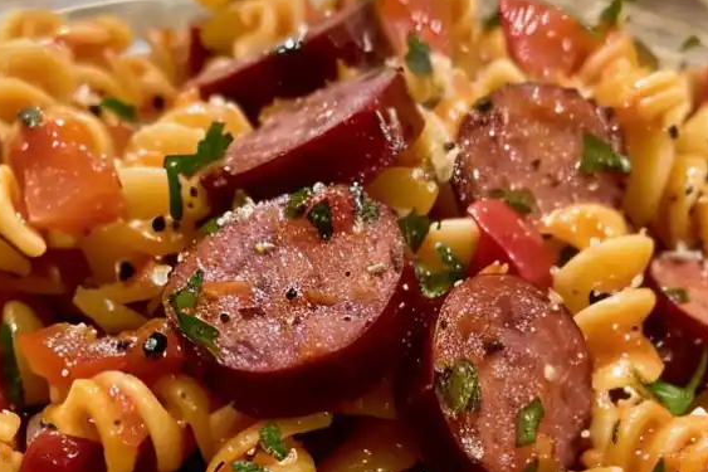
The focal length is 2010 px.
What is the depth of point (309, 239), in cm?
27.6
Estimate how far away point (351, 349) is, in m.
0.26
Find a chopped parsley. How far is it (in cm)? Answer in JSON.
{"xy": [193, 164], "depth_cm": 29.6}
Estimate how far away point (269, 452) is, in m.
0.27
